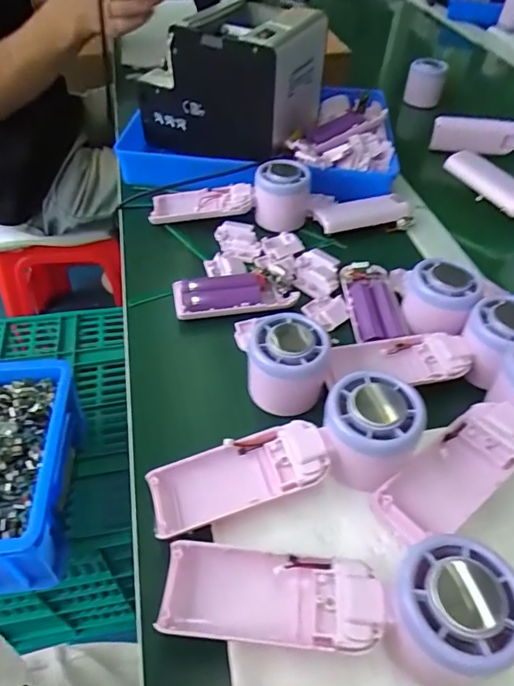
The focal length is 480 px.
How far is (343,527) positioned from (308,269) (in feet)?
0.813

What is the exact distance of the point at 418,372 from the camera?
1.174 feet

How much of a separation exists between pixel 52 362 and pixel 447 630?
1.922ft

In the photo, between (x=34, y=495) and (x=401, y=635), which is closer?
(x=401, y=635)

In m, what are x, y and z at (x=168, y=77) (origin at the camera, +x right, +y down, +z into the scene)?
(-0.104, -0.310, 0.561)

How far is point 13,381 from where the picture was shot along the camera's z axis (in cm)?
64.4

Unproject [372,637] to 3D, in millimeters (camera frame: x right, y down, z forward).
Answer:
(53, 136, 221)

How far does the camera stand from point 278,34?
45.9 centimetres

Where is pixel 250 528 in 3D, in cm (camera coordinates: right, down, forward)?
(-0.4, 11.0, 28.5)

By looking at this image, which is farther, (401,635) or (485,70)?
(485,70)

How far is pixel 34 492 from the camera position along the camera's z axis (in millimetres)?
569

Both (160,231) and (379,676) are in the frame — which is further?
(160,231)

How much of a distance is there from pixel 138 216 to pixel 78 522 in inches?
15.99

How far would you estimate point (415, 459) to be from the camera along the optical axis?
0.957 feet

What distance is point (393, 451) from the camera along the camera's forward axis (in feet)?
0.873

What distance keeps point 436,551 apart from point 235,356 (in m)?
0.413

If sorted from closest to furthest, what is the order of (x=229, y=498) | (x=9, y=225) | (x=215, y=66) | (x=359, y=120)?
(x=229, y=498)
(x=215, y=66)
(x=359, y=120)
(x=9, y=225)

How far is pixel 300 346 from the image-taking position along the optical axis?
0.325 meters

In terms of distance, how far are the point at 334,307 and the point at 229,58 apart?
0.882 feet

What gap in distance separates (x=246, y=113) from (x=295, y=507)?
431mm

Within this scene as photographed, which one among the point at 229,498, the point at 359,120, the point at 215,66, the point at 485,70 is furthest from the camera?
the point at 485,70

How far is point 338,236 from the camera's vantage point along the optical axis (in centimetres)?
49.5

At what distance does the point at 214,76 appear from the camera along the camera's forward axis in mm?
491
